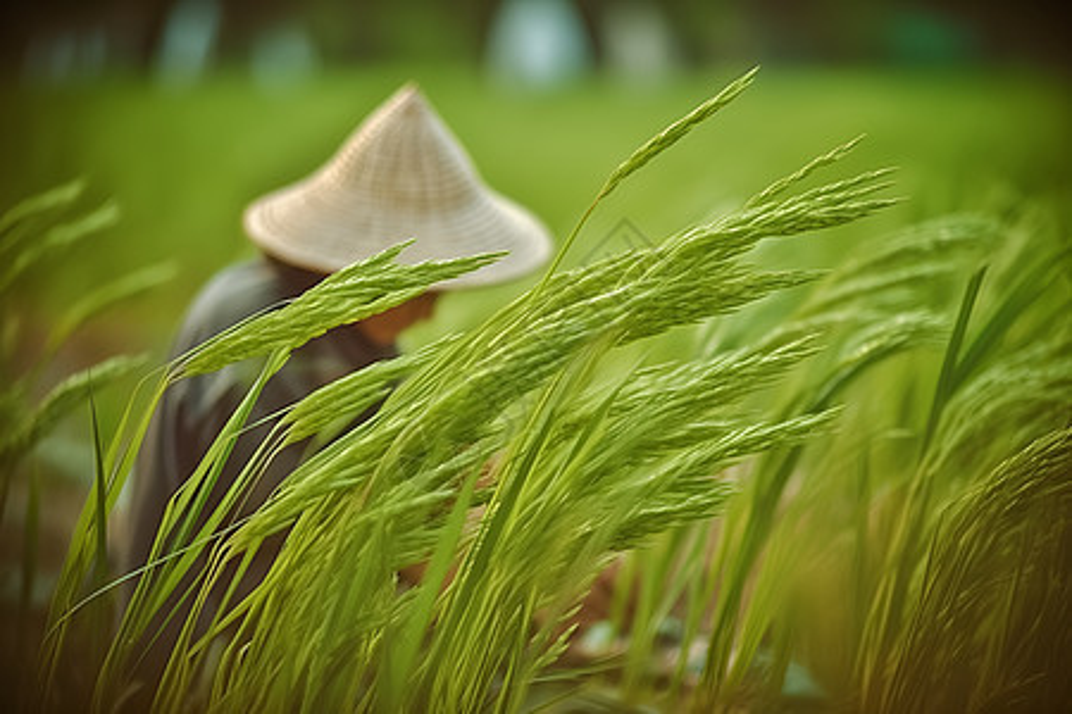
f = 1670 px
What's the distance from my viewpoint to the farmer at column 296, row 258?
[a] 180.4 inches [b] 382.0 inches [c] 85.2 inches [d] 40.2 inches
[c] 85.2 inches

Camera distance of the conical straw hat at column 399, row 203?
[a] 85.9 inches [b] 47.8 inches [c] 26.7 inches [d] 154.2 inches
[a] 85.9 inches

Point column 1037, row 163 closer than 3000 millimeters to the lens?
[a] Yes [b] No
[a] Yes

